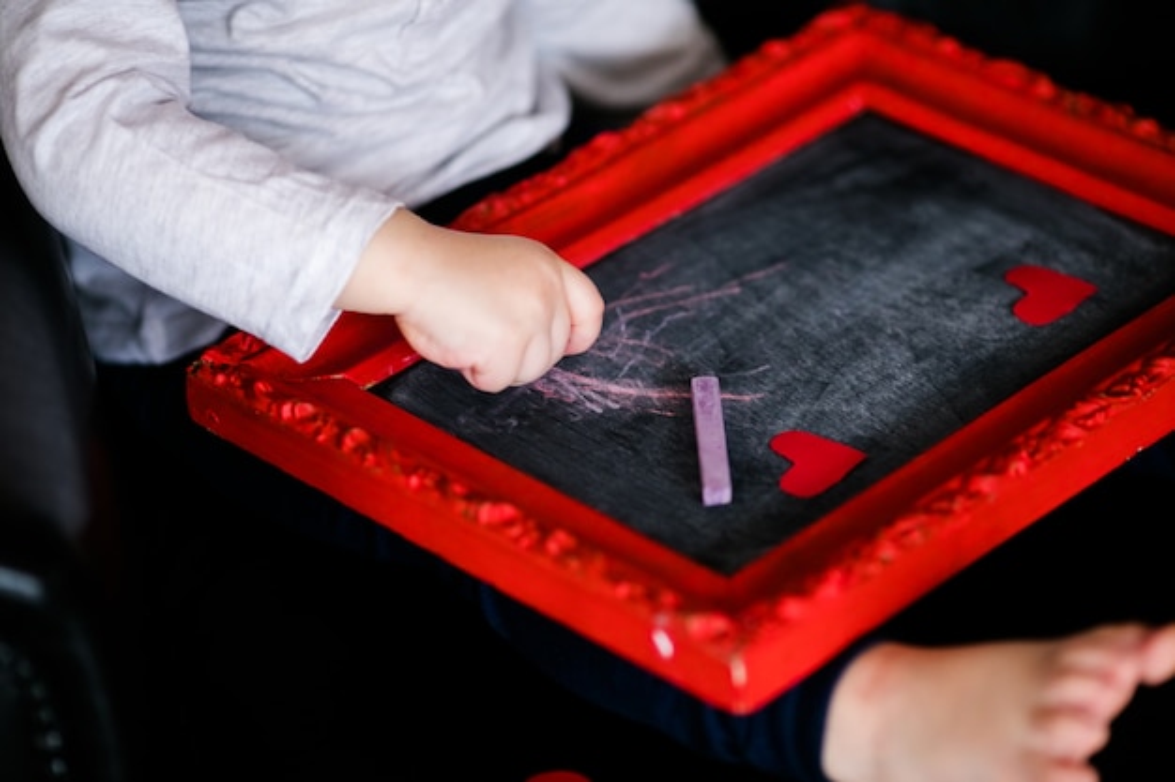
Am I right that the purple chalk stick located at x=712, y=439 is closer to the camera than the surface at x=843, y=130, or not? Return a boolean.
true
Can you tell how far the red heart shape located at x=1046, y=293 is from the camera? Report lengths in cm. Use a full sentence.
Measured from the camera, the red heart shape located at x=1046, y=293 is 103.8cm away.
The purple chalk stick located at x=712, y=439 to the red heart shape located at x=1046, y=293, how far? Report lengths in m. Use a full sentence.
The distance separating the purple chalk stick located at x=712, y=439 and the red heart shape located at x=1046, y=293 is roughly 0.178m.
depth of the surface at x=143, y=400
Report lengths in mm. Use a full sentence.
Looking through the camera, the surface at x=143, y=400 is about 1106mm away.
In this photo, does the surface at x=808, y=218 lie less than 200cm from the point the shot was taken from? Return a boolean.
true
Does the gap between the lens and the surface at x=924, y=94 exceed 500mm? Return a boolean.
true
